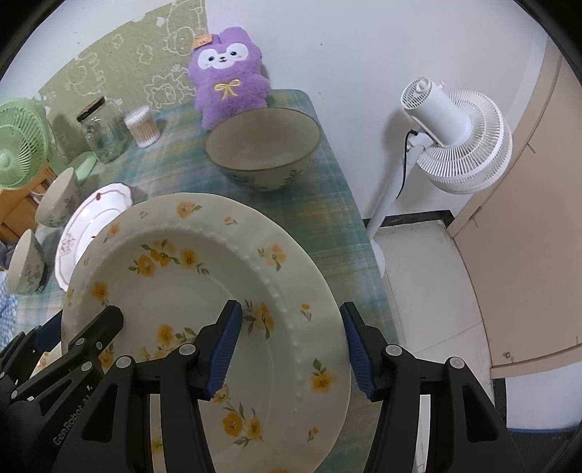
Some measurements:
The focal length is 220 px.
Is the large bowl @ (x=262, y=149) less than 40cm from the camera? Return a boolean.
True
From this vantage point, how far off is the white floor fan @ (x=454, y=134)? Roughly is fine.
33cm.
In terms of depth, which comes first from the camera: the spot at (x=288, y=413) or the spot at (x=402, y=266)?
The spot at (x=288, y=413).
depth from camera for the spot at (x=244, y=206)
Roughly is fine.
12cm.
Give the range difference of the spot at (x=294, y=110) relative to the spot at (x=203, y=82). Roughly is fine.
-5cm.
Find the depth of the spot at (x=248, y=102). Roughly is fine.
31cm.
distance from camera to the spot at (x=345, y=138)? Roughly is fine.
57cm.
